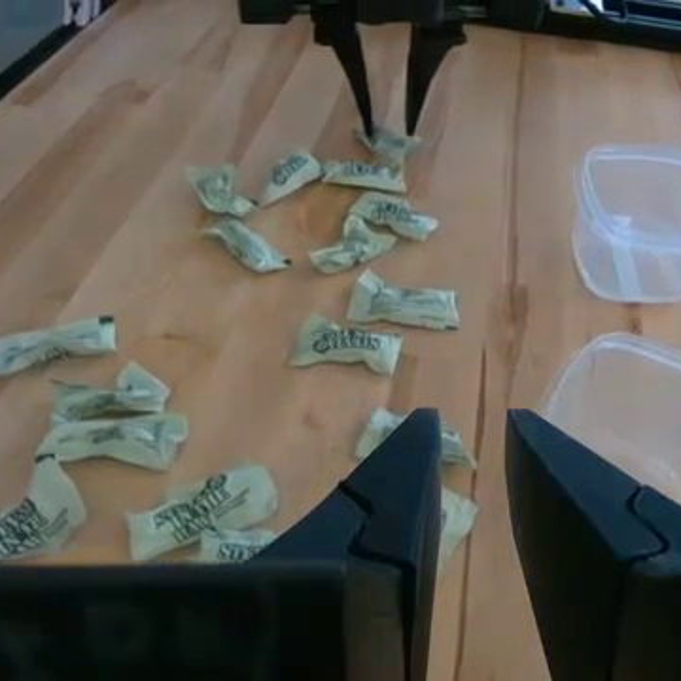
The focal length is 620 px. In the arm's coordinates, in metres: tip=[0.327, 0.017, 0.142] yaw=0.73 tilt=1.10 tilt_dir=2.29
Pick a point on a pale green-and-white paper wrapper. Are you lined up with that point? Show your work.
Pale green-and-white paper wrapper: at (227, 502)
Where the gripper would land, going straight down: (441, 671)
Error right in the image: about -0.087 m
Error up in the image: about 0.059 m
Image right, in the arm's axes = (cos(yaw), sin(yaw)) = (cos(0.73), sin(0.73)) = (0.745, 0.667)
Image up, in the arm's axes = (-sin(yaw), cos(yaw)) = (-0.667, 0.745)
Move = error right * image right + error up * image up = -0.087 * (0.745, 0.667) + 0.059 * (-0.667, 0.745) = (-0.104, -0.014) m
Goal = tip + move = (0.327, 0.017) + (-0.104, -0.014) = (0.223, 0.003) m
Length of the move = sqrt((-0.104)^2 + (-0.014)^2) = 0.105 m
Lined up (within 0.02 m)? 0.105 >= 0.02, so no
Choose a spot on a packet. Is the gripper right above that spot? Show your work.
Packet: at (403, 305)
Where the gripper would land, going straight down: (441, 671)
Error right in the image: about -0.020 m
Error up in the image: about 0.175 m
Image right, in the arm's axes = (cos(yaw), sin(yaw)) = (cos(0.73), sin(0.73)) = (0.745, 0.667)
Image up, in the arm's axes = (-sin(yaw), cos(yaw)) = (-0.667, 0.745)
Move = error right * image right + error up * image up = -0.020 * (0.745, 0.667) + 0.175 * (-0.667, 0.745) = (-0.132, 0.117) m
Goal = tip + move = (0.327, 0.017) + (-0.132, 0.117) = (0.195, 0.134) m
Length of the move = sqrt((-0.132)^2 + 0.117^2) = 0.176 m
Lined up (within 0.02 m)? 0.176 >= 0.02, so no
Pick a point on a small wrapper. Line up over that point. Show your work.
Small wrapper: at (34, 349)
Where the gripper would land, going straight down: (441, 671)
Error right in the image: about -0.194 m
Error up in the image: about 0.131 m
Image right, in the arm's axes = (cos(yaw), sin(yaw)) = (cos(0.73), sin(0.73)) = (0.745, 0.667)
Image up, in the arm's axes = (-sin(yaw), cos(yaw)) = (-0.667, 0.745)
Move = error right * image right + error up * image up = -0.194 * (0.745, 0.667) + 0.131 * (-0.667, 0.745) = (-0.232, -0.032) m
Goal = tip + move = (0.327, 0.017) + (-0.232, -0.032) = (0.095, -0.015) m
Length of the move = sqrt((-0.232)^2 + (-0.032)^2) = 0.234 m
Lined up to begin with (within 0.02 m)? 0.234 >= 0.02, so no
